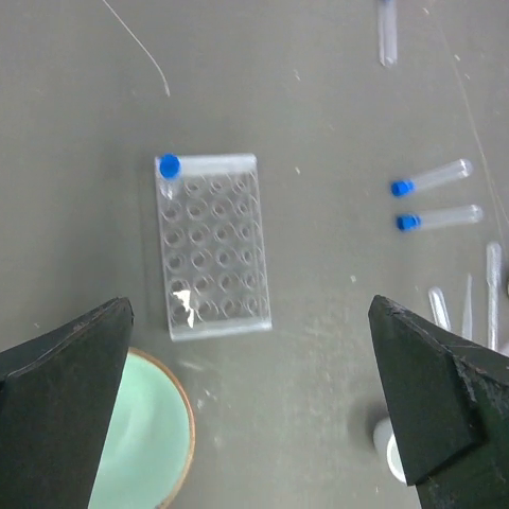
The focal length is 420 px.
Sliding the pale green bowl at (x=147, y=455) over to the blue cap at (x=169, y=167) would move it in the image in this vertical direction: up.
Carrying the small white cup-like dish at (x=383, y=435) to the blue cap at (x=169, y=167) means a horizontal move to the left in the frame.
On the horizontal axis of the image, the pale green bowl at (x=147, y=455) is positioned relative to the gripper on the left.
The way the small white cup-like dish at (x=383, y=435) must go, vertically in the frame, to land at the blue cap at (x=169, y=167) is up.
